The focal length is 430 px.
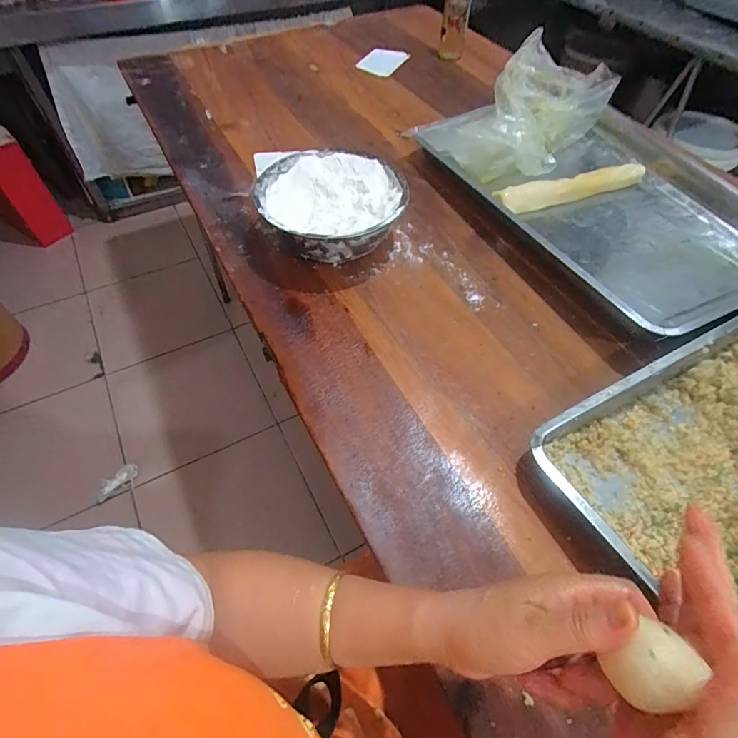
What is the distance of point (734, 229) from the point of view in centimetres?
72.7

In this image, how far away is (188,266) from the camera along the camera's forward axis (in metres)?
1.63

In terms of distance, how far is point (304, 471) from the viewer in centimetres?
116.5

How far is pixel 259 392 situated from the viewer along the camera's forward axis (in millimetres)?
1332

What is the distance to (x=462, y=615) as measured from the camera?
0.27 meters

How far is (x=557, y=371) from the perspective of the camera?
21.71 inches

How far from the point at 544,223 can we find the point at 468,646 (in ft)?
2.15

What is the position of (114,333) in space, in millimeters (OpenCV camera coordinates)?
(-837, -116, 1407)

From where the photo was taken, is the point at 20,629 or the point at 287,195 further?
the point at 287,195

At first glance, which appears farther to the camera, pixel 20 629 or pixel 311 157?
pixel 311 157

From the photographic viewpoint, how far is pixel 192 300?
5.034ft

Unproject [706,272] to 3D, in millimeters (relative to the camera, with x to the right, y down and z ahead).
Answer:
(520, -149, 659)

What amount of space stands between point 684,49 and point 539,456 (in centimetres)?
155.0

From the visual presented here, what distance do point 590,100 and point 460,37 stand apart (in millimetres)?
449

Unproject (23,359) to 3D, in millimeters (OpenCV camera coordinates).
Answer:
(-1049, -29, 1297)

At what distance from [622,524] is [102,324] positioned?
1.55m

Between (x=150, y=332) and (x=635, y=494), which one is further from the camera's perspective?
(x=150, y=332)

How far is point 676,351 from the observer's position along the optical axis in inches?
19.89

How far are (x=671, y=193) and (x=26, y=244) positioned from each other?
208.9cm

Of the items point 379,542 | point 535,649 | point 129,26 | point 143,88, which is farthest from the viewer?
point 129,26

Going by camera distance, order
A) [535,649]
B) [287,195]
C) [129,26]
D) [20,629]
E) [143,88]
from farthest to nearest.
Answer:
[129,26]
[143,88]
[287,195]
[535,649]
[20,629]

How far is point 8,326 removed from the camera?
1235 mm

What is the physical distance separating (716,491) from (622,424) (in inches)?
4.20
